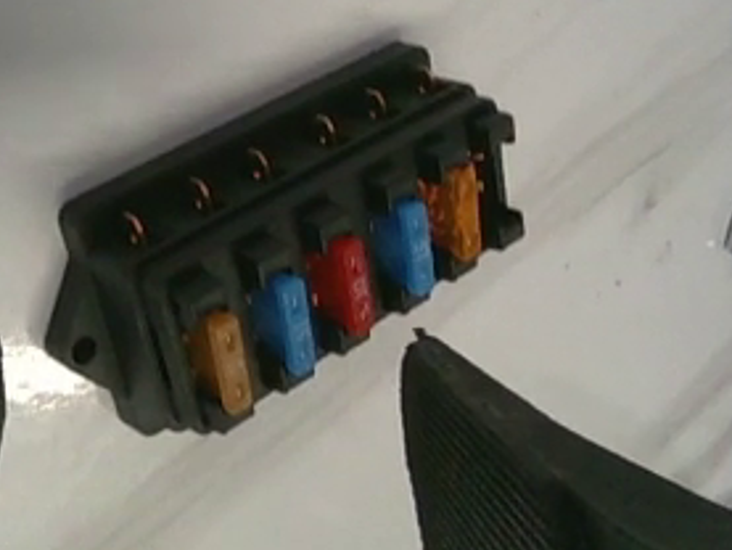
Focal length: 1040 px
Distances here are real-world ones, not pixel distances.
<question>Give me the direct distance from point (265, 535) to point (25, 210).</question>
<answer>In the real scene, point (265, 535) and point (25, 210) are separated by 0.111 m, point to point.</answer>
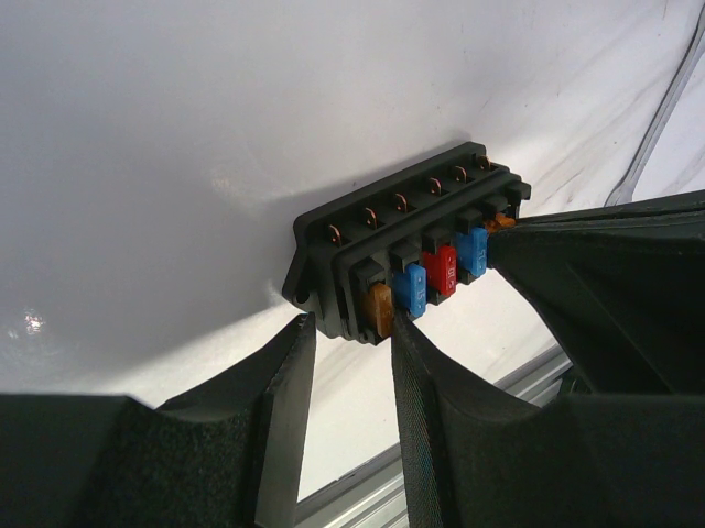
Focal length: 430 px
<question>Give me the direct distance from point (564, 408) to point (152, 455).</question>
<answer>In the real scene, point (564, 408) and point (152, 455) are separated by 0.039 m, point to point.</answer>
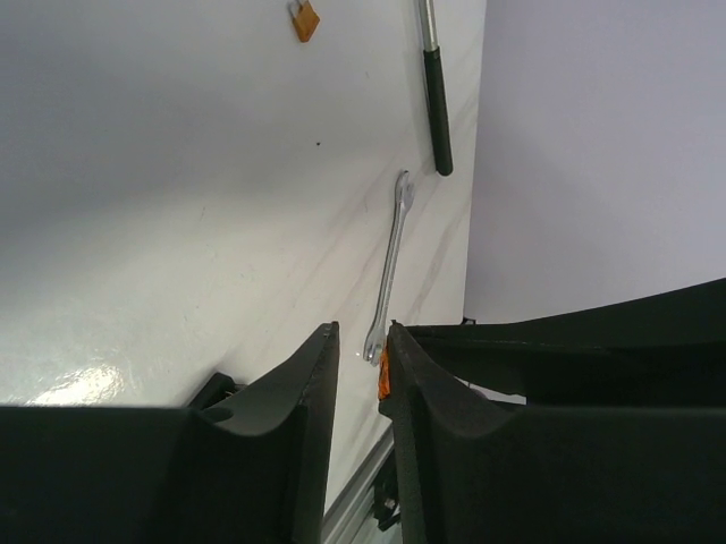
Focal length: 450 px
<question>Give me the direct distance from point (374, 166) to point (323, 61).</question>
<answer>In the real scene, point (374, 166) and point (323, 61) are separated by 0.098 m, point to point.</answer>
